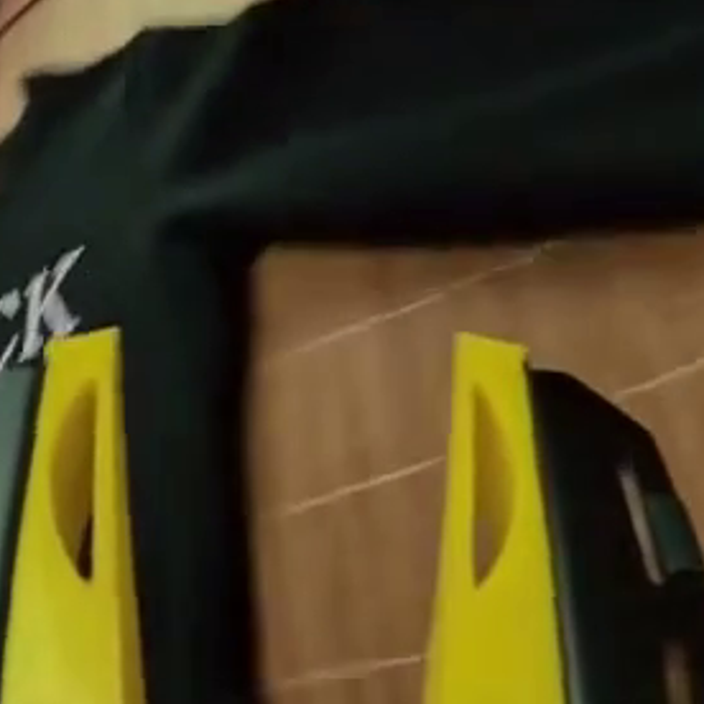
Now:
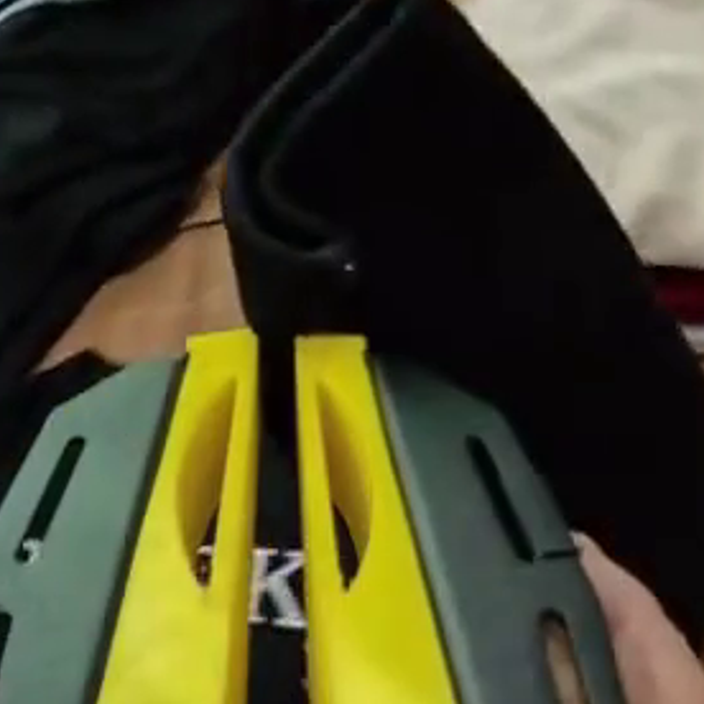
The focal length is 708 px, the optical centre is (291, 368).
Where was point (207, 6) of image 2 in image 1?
out of view
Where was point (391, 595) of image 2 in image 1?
moved
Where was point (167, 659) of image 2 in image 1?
moved
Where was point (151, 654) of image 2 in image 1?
moved
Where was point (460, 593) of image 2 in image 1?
moved
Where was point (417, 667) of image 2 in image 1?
moved
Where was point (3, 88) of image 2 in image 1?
out of view
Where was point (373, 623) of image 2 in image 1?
moved
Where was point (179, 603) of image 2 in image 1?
moved
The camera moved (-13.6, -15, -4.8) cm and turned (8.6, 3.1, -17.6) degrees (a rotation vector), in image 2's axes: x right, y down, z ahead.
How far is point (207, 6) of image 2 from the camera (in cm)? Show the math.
Match in image 1: out of view, so can't triangulate
Estimated depth ≈ 72.9 cm
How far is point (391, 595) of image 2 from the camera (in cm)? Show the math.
Match in image 1: it moved, so can't triangulate
Estimated depth ≈ 7.5 cm
